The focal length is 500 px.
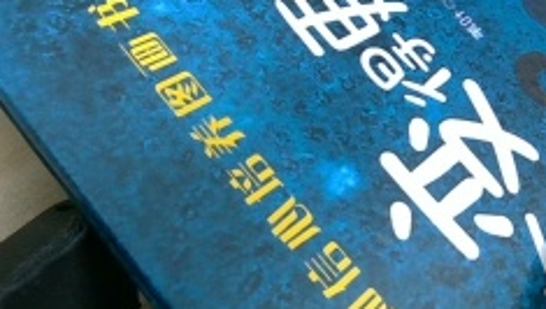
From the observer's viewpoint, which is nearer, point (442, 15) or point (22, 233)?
point (22, 233)

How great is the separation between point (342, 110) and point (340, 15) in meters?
0.023

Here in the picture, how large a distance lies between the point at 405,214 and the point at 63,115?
0.174ft

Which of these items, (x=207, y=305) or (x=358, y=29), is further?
(x=358, y=29)

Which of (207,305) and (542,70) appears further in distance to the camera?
(542,70)

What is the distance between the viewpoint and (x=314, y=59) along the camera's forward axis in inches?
3.57

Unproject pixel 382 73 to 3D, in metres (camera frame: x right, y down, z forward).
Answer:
(0.021, -0.015, 0.093)

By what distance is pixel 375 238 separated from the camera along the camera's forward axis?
3.00 inches

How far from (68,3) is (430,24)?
68 millimetres

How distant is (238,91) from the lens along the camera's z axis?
0.083 m

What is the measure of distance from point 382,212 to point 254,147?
0.89 inches

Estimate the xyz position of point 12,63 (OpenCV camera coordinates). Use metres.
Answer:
(-0.037, -0.013, 0.077)

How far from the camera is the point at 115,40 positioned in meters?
0.083

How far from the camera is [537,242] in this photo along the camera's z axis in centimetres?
8.3

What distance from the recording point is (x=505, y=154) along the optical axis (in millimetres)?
91

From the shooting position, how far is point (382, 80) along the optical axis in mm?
92

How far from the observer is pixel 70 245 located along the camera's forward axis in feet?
0.223

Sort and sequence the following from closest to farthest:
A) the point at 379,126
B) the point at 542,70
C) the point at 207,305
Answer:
the point at 207,305, the point at 379,126, the point at 542,70

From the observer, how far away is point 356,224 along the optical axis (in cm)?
7.6

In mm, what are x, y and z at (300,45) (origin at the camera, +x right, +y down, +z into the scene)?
(5, -20, 91)

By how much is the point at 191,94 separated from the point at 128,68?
0.010 meters

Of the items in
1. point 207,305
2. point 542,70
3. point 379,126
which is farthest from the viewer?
point 542,70
